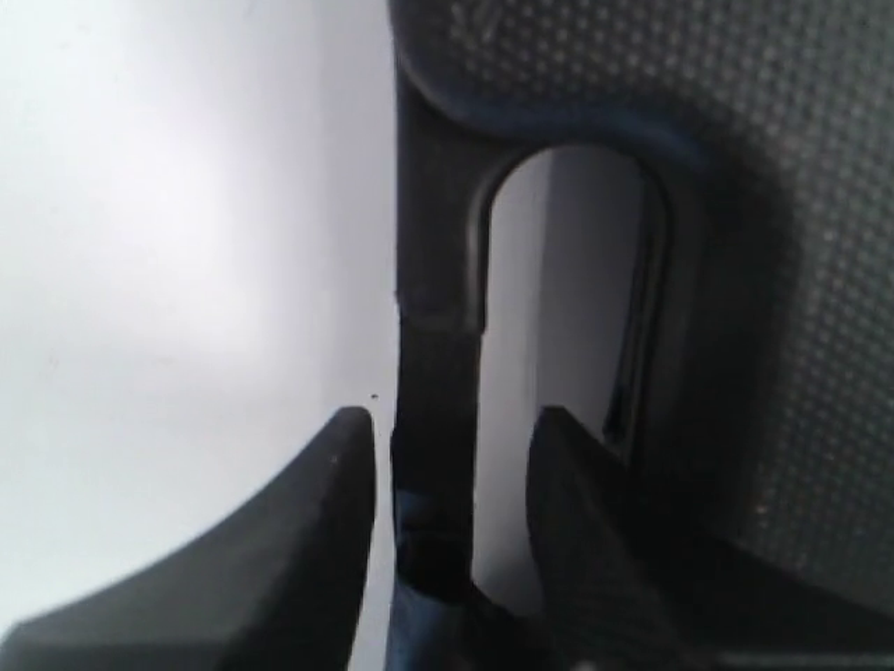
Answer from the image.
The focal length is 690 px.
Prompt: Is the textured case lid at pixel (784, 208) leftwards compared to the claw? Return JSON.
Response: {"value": false}

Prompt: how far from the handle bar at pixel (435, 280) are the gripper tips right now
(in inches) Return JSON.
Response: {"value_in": 1.6}

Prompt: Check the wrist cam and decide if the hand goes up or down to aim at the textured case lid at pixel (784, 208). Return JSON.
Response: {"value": "up"}

